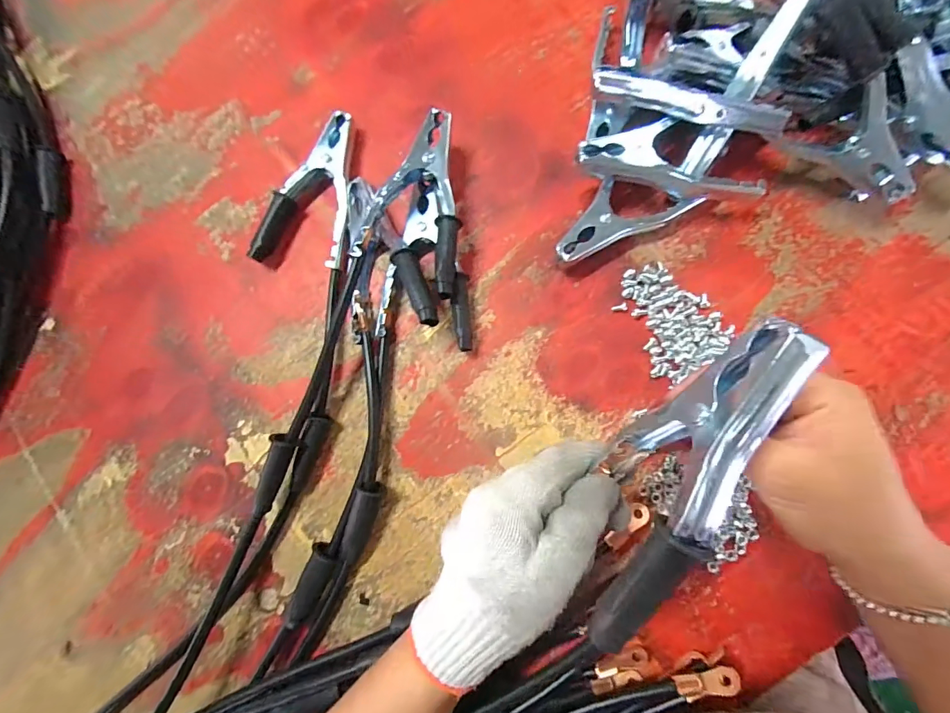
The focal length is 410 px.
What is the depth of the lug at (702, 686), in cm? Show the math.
Opposite edges: (675, 688), (740, 679)
Actual size ~ 4.2 cm
Apparent size = sqrt((740 - 675)**2 + (688 - 679)**2) = 66 px
Depth = focal length * actual size / apparent size = 410 * 4.2 / 66 = 26.1 cm
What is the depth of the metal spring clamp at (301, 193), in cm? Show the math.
Opposite edges: (350, 114), (327, 267)
Actual size ~ 13.3 cm
Apparent size = sqrt((350 - 327)**2 + (267 - 114)**2) = 155 px
Depth = focal length * actual size / apparent size = 410 * 13.3 / 155 = 35.2 cm
